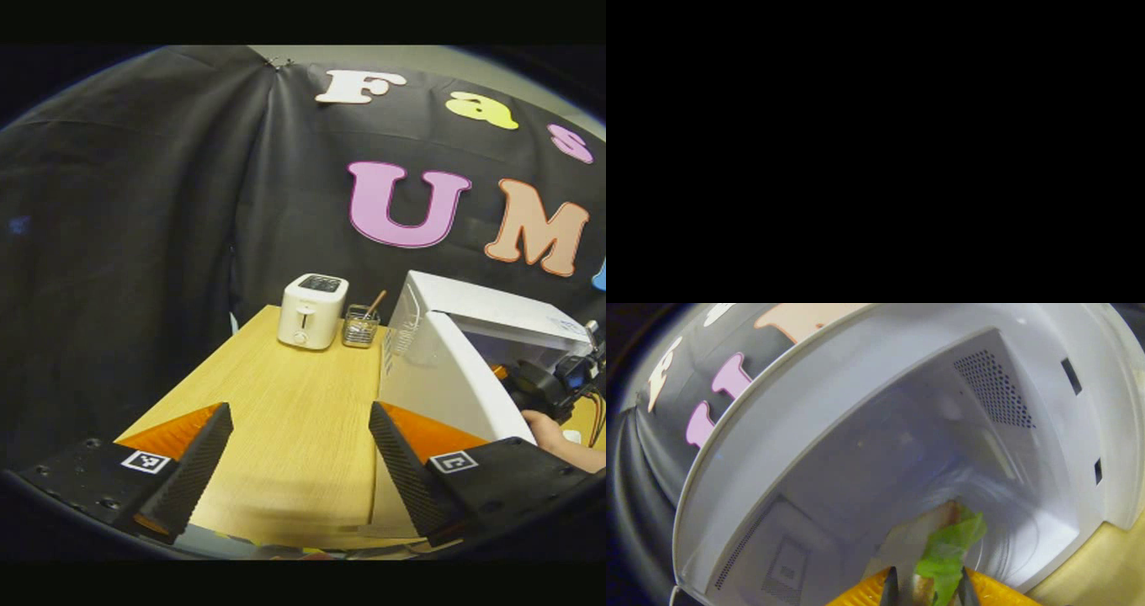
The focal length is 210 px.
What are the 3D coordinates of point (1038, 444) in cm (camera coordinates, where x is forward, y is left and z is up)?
(9.8, -9.6, 1.1)

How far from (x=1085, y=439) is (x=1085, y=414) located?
0.02m

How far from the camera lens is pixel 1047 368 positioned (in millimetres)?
67

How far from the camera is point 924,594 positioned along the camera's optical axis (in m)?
0.09

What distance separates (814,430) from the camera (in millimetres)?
73

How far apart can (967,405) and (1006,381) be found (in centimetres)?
6.9

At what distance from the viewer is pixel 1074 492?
8.7cm

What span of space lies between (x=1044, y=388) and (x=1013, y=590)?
122mm

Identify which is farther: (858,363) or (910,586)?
(910,586)

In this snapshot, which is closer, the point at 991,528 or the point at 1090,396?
the point at 1090,396

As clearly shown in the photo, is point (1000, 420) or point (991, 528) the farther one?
point (991, 528)

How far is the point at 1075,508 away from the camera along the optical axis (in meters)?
0.09

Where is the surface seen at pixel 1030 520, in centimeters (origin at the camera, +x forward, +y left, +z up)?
(14.5, -14.2, -6.7)

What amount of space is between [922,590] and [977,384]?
0.15 meters

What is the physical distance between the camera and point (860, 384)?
70 mm

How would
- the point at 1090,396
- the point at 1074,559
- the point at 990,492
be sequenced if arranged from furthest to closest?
the point at 990,492 > the point at 1074,559 > the point at 1090,396

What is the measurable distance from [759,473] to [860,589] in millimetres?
88

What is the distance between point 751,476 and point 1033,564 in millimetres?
200

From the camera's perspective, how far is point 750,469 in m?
0.07

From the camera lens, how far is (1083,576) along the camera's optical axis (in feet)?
0.26

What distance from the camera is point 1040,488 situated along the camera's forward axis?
127 millimetres

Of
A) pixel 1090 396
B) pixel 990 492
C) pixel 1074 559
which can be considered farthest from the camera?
pixel 990 492

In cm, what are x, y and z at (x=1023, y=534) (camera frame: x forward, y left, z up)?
(14.0, -13.1, -8.0)
